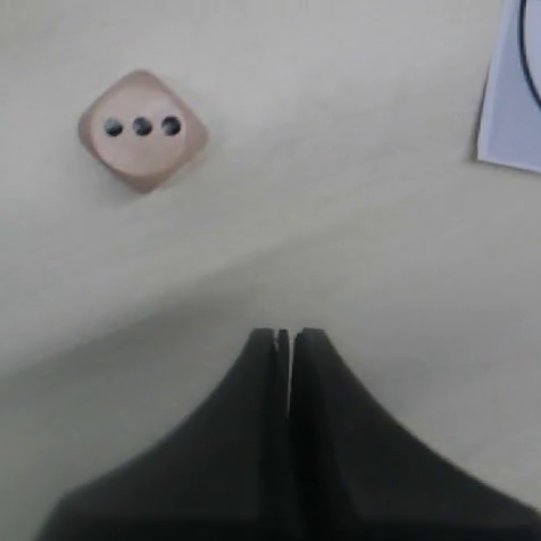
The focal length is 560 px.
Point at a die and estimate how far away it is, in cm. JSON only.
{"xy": [141, 130], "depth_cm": 16.5}
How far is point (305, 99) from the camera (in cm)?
19.6
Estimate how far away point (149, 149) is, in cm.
16.5
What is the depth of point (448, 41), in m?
0.200
